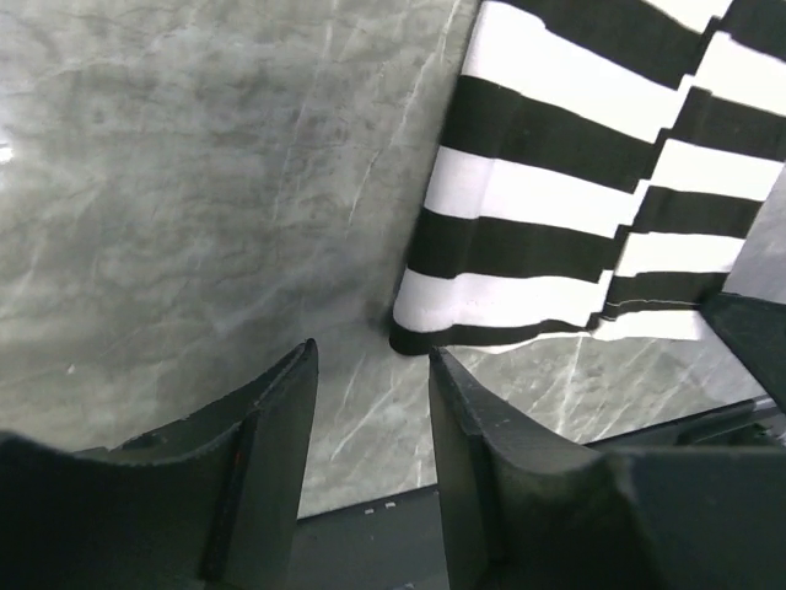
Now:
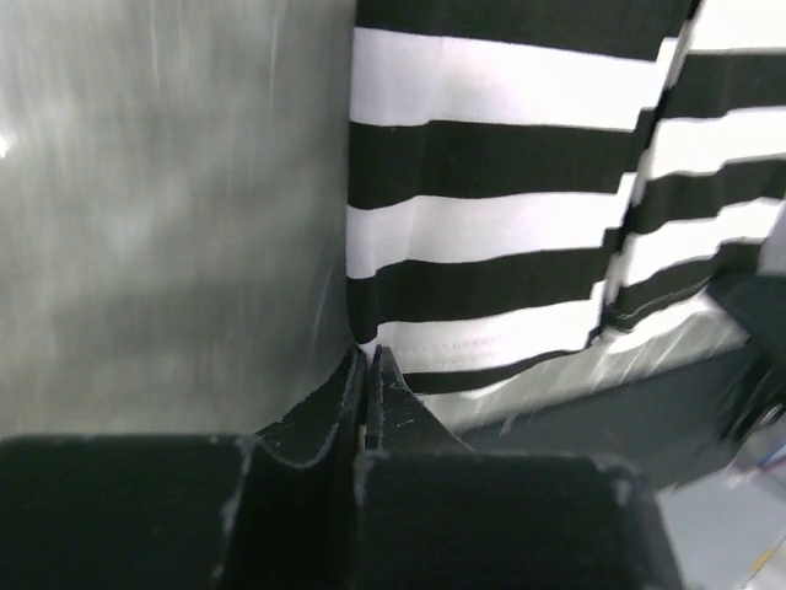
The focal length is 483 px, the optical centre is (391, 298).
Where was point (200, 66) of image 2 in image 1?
[305, 207]
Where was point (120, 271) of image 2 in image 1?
[216, 346]
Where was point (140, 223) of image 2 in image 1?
[239, 311]
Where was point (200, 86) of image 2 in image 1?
[302, 220]
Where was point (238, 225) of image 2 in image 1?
[307, 315]
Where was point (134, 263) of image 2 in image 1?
[227, 341]
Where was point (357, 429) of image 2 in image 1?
on the gripper
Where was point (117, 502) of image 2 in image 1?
on the gripper
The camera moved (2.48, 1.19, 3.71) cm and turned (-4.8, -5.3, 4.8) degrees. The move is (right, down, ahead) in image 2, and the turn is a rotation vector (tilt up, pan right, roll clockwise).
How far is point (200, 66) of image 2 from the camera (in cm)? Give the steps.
Match in image 1: (305, 207)
Lens distortion: small
Without the rotation = (305, 207) rotated by (4.8, 5.3, -4.8) degrees = (340, 172)
Shift in x = 340 − 200 = 140 px
Pixels from centre = 340 − 391 = -51 px
Depth = (focal length × move right − pixels from centre × move ahead) / shift = (483 × 2.48 − (-51) × 3.71) / 140 = (1197.84 − (-189.21)) / 140 = 1387.05 / 140 = 9.9 cm
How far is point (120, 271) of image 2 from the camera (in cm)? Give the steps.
Match in image 1: (216, 346)
Lens distortion: small
Without the rotation = (216, 346) rotated by (4.8, 5.3, -4.8) degrees = (269, 317)
Shift in x = 269 − 120 = 149 px
Pixels from centre = 269 − 391 = -122 px
Depth = (focal length × move right − pixels from centre × move ahead) / shift = (483 × 2.48 − (-122) × 3.71) / 149 = (1197.84 − (-452.62)) / 149 = 1650.46 / 149 = 11.1 cm
